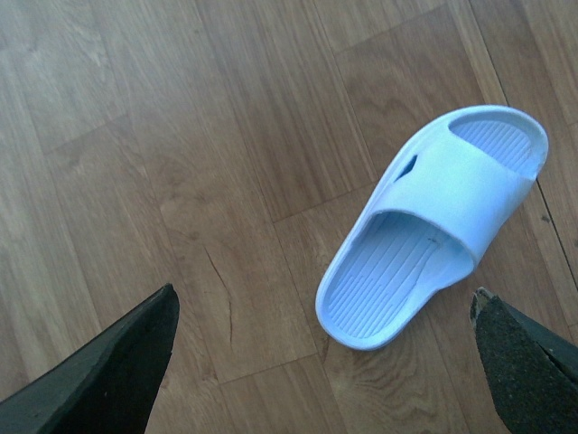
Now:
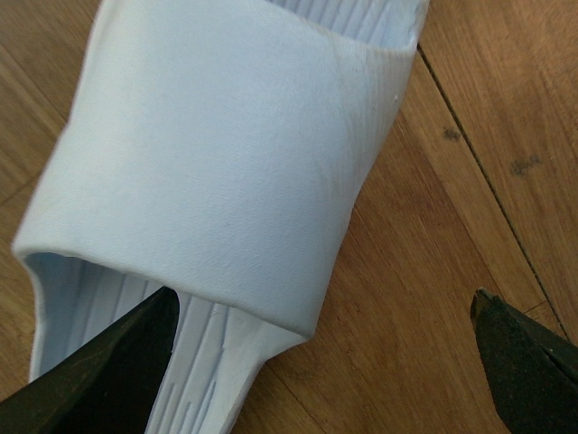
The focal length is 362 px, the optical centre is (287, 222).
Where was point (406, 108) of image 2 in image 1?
[525, 202]
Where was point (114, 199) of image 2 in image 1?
[428, 200]
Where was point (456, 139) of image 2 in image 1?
[547, 221]
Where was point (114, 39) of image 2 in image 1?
[428, 152]
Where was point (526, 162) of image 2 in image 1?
out of view
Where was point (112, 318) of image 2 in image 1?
[370, 256]
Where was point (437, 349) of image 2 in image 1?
hidden
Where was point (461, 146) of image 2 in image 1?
[549, 225]
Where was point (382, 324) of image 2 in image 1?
hidden
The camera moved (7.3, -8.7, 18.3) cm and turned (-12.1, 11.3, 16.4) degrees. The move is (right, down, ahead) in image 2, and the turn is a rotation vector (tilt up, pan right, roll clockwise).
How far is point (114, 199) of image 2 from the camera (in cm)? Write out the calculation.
Match in image 1: (428, 200)
Lens distortion: small
With the camera's turn undone = (428, 200) rotated by (12.1, -11.3, -16.4) degrees = (333, 96)
Parallax in x = 333 - 114 = 219 px
Pixels from centre = 333 - 287 = 46 px
Depth = (focal length * move right - pixels from centre * move ahead) / parallax = (362 * 7.3 - 46 * 18.3) / 219 = (2642.6 - 841.8) / 219 = 1800.8 / 219 = 8.2 cm
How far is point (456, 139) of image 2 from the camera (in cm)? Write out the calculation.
Match in image 1: (547, 221)
Lens distortion: small
With the camera's turn undone = (547, 221) rotated by (12.1, -11.3, -16.4) degrees = (440, 89)
Parallax in y = 89 - 139 = -50 px
Pixels from centre = 89 - 222 = -133 px
Depth = (focal length * move down - pixels from centre * move ahead) / parallax = (362 * (-8.7) - (-133) * 18.3) / (-50) = (-3149.4 - (-2433.9)) / (-50) = -715.5 / (-50) = 14.3 cm
